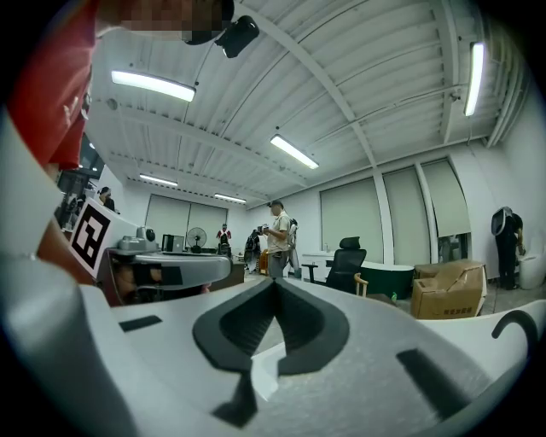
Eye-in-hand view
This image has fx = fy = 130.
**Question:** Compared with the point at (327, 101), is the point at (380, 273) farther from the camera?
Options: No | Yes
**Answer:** Yes

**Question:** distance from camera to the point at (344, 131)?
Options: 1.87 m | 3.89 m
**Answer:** 1.87 m

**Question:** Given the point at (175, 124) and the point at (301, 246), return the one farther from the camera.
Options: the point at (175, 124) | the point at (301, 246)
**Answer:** the point at (301, 246)

